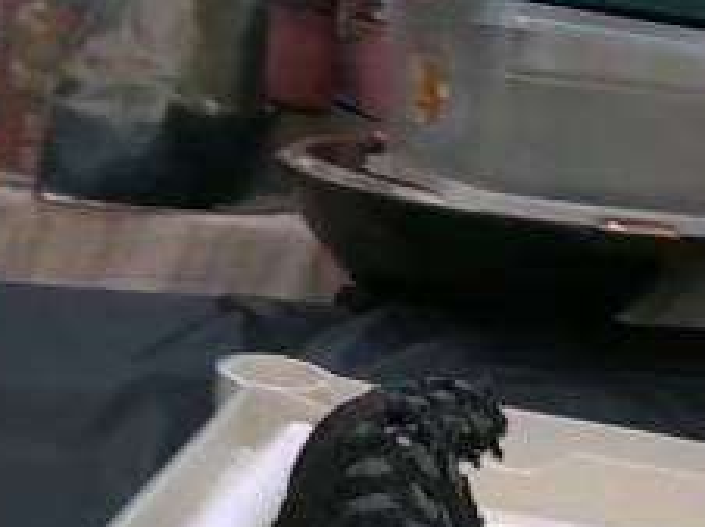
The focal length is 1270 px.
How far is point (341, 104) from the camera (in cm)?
121.4
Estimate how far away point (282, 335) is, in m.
0.745
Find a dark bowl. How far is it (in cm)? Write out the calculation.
Position in the image: (403, 241)
Endpoints: (300, 192), (636, 298)
Size in the image = √((636 - 300)² + (298 - 192)²) = 352 px
Actual size ≈ 25.2 cm
Depth = focal length · actual size / size in the image = 1270 · 25.2 / 352 = 90.9 cm
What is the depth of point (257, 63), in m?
1.145
